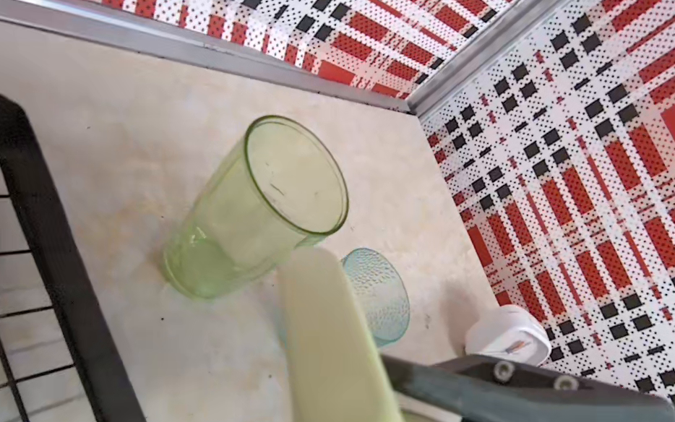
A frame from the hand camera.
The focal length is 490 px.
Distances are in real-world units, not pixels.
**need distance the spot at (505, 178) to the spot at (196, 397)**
Approximately 605 mm.

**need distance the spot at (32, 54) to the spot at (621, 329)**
Approximately 750 mm.

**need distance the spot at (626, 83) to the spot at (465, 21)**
Approximately 243 mm.

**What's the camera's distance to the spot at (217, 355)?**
384 mm, roughly.

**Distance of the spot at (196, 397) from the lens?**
Around 355 mm.

